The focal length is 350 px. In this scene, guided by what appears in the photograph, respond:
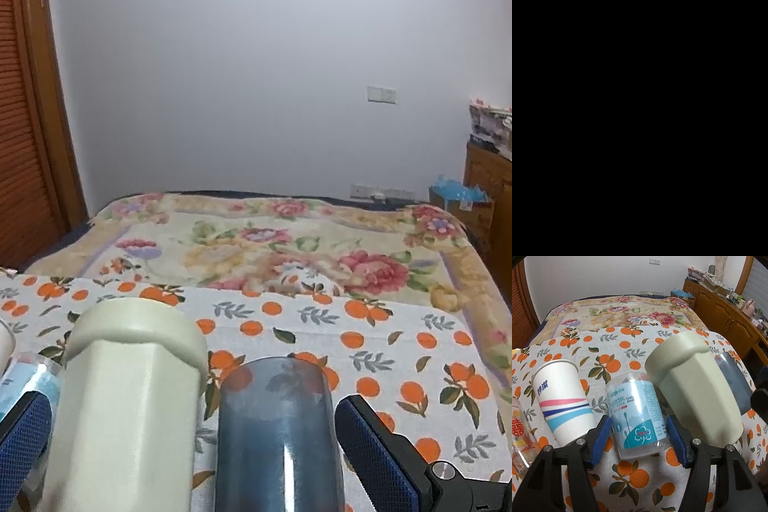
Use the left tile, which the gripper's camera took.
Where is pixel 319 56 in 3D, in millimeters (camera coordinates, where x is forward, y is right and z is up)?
(1722, 409, 1145)

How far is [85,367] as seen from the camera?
15.1cm

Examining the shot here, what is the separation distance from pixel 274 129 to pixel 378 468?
2055 mm

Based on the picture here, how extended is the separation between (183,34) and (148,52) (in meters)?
0.240

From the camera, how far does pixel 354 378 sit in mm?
249

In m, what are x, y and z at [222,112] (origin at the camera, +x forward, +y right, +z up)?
(1.936, -0.169, 0.862)

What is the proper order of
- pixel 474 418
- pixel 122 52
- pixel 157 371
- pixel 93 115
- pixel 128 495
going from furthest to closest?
pixel 93 115
pixel 122 52
pixel 474 418
pixel 157 371
pixel 128 495

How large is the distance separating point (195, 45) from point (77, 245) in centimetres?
145.7

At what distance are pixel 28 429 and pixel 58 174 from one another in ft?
4.490

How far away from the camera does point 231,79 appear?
183.5 cm

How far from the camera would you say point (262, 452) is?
138mm

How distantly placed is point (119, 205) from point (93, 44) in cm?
133.1

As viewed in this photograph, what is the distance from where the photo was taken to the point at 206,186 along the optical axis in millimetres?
2174

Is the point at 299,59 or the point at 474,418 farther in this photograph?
the point at 299,59

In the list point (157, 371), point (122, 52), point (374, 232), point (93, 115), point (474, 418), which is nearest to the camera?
point (157, 371)

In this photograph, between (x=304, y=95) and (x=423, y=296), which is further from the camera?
(x=304, y=95)

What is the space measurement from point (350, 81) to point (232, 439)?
2.047 metres

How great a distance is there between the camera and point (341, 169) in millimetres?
2035

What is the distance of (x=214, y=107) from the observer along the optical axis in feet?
6.306

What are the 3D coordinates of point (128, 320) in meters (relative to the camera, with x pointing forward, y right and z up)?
(0.172, -0.068, -0.034)

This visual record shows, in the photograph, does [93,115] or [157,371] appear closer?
[157,371]

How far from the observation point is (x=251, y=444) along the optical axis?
5.61 inches

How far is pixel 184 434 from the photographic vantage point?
5.75 inches
